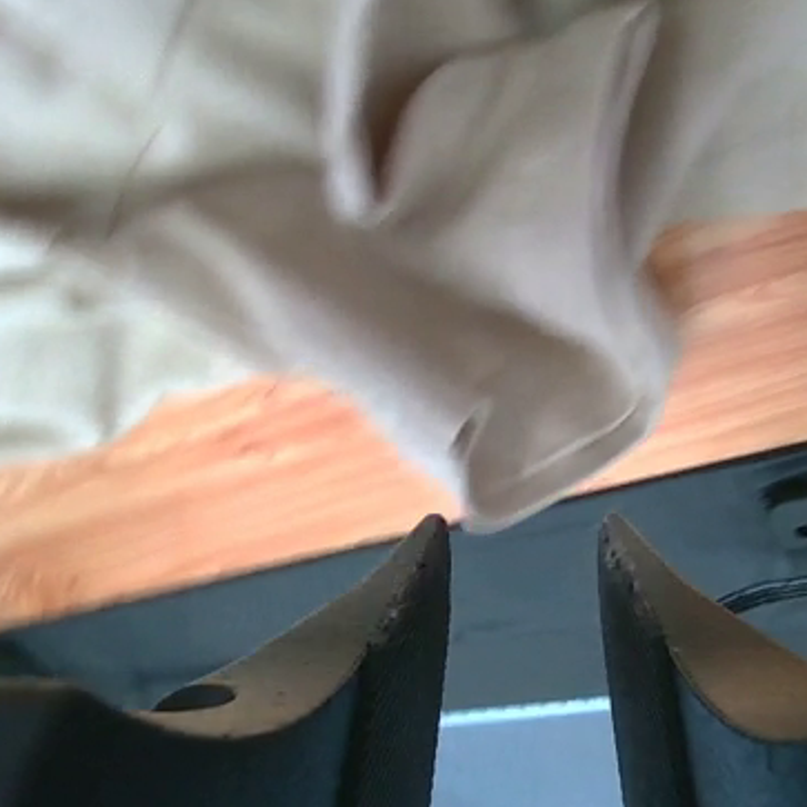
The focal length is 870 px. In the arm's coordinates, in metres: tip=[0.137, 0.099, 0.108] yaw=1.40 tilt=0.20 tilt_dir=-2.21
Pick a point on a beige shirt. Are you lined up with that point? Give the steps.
Beige shirt: at (370, 141)
Where the gripper would land: (566, 361)
Offset right in the picture ~ -0.036 m
Offset up in the picture ~ 0.046 m
Picture right, in the arm's axes = (cos(yaw), sin(yaw)) = (cos(1.40), sin(1.40)) = (0.170, 0.985)
Picture up, in the arm's axes = (-sin(yaw), cos(yaw)) = (-0.985, 0.170)
Move = offset right * picture right + offset up * picture up = -0.036 * (0.170, 0.985) + 0.046 * (-0.985, 0.170) = (-0.051, -0.028) m
New position = tip + move = (0.137, 0.099) + (-0.051, -0.028) = (0.086, 0.071) m
Distance to move = sqrt((-0.051)**2 + (-0.028)**2) = 0.058 m
Lined up (within 0.02 m)? 0.058 >= 0.02, so no
